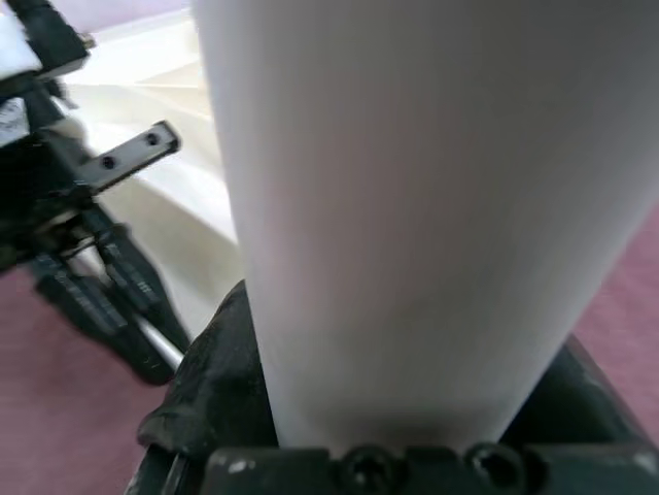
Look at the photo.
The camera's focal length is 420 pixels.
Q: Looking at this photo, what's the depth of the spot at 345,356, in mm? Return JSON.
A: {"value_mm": 67}
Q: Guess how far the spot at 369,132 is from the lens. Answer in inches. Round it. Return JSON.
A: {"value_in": 2}
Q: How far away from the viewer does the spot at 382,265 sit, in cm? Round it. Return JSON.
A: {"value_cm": 6}
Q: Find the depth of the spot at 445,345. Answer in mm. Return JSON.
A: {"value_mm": 63}
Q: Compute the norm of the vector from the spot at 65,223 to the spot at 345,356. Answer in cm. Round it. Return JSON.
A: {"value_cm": 13}
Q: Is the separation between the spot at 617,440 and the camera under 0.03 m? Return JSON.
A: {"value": false}
